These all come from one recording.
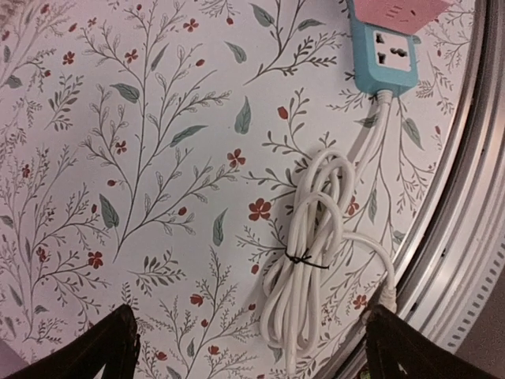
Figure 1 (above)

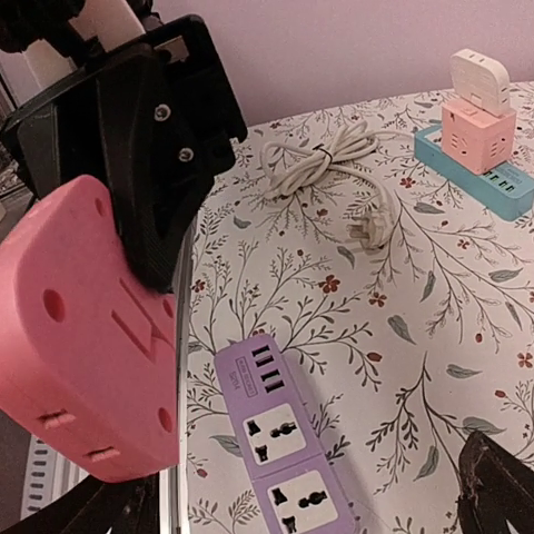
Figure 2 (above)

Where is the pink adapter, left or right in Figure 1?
Right
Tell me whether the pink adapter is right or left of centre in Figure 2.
Left
